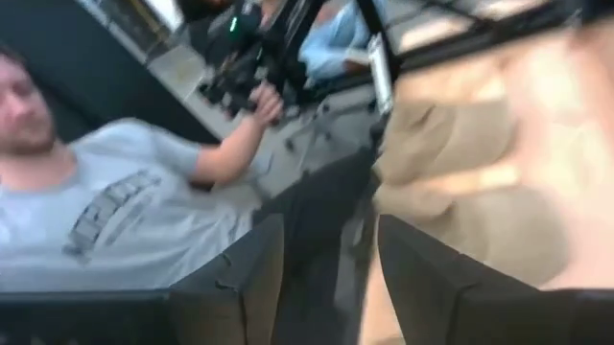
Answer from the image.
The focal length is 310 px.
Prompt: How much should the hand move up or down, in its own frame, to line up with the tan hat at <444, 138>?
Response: down: 60 millimeters

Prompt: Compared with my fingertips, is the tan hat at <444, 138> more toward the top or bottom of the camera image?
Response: top

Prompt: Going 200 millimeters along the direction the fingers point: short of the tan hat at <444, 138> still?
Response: yes

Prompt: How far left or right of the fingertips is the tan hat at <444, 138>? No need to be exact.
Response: right: 202 millimeters

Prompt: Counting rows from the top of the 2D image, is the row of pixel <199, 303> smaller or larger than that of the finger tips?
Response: larger

